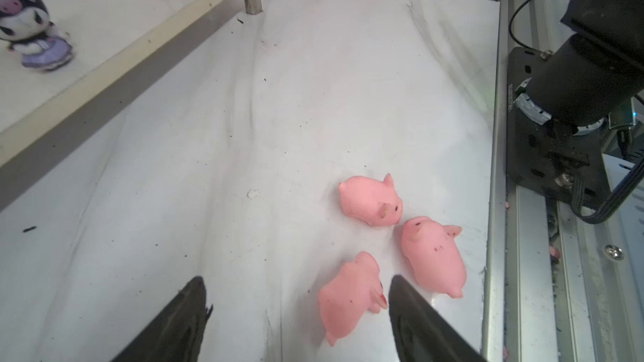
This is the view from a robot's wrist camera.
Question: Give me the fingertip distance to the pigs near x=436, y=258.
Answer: Approx. 103 mm.

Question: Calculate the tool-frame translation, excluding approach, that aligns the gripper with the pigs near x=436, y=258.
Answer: 87 mm to the right / 34 mm down.

